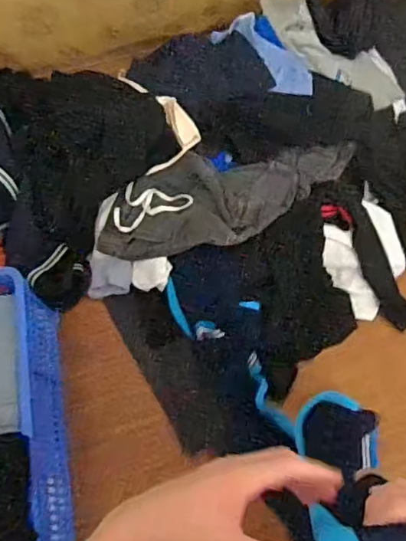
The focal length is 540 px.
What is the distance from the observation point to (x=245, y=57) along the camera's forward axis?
1338 mm

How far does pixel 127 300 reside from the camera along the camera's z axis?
122.7 centimetres

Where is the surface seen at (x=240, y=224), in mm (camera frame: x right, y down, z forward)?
(80, -99, 1134)

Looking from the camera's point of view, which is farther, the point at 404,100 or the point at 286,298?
the point at 404,100

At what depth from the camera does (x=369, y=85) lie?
1.35 m

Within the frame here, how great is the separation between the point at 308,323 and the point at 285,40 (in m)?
0.75

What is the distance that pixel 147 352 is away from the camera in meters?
1.20

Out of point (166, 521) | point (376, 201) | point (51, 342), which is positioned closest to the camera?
point (166, 521)

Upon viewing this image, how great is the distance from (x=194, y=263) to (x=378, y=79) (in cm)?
70.5

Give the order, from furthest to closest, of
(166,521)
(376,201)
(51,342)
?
(376,201) → (51,342) → (166,521)

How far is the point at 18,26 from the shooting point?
4.553 feet

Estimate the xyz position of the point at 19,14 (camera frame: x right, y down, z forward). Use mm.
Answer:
(-484, -676, 1369)

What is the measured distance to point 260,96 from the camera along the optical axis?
129.0cm

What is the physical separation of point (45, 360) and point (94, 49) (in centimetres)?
94.2

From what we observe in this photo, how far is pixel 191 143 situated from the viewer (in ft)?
4.00

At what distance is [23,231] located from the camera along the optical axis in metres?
1.28

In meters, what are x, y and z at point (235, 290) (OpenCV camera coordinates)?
(0.070, 0.039, 1.153)

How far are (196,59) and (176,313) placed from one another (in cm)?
67.8

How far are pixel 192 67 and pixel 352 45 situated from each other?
1.475 ft

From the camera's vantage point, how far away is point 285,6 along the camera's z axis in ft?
4.40

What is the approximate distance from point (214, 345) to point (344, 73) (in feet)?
2.52

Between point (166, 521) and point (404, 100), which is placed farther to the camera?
point (404, 100)

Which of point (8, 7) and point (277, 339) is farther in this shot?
point (8, 7)
